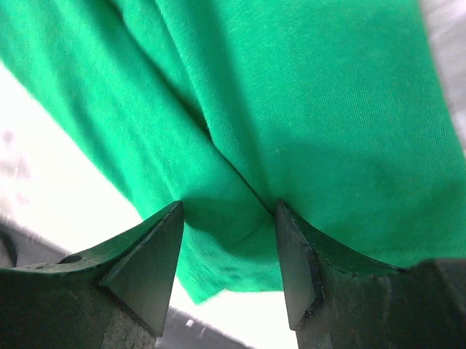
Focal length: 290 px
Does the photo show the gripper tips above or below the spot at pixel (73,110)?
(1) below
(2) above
(1)

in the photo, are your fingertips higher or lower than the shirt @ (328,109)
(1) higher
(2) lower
(2)

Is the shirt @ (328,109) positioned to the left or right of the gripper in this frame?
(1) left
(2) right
(2)

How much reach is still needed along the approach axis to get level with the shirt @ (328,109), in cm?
1.0 cm

